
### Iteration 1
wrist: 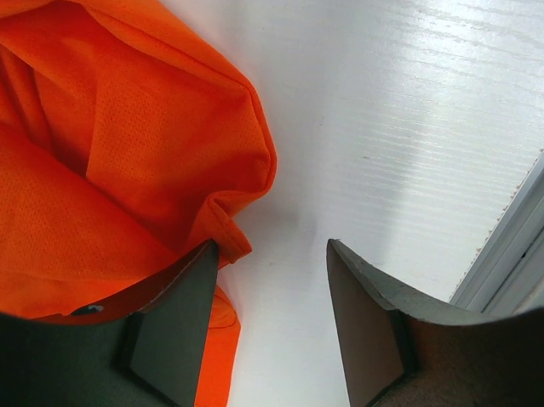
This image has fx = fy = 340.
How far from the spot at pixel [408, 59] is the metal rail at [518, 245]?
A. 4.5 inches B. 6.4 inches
A

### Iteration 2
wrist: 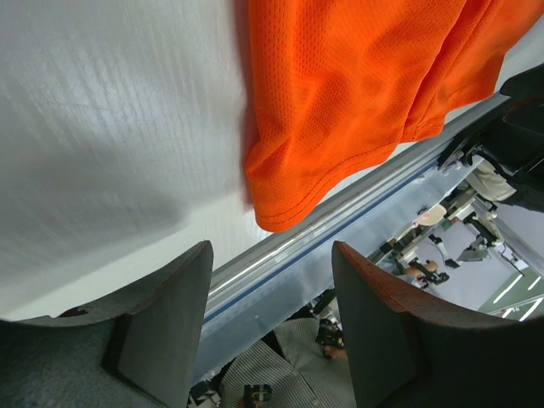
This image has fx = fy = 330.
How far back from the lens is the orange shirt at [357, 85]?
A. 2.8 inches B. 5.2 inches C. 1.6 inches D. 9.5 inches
B
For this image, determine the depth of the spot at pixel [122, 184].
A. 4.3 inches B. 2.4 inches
A
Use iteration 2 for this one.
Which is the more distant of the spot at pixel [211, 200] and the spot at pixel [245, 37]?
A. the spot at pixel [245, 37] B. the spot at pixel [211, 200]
B
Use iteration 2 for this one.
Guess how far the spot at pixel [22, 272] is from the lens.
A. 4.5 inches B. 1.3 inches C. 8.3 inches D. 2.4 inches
A
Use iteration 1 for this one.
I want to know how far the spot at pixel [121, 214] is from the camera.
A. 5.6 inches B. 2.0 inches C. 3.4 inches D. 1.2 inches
A
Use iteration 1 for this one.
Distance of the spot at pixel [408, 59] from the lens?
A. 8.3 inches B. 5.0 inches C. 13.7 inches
B
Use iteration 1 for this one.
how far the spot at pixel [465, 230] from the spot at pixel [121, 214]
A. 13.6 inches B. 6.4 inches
B
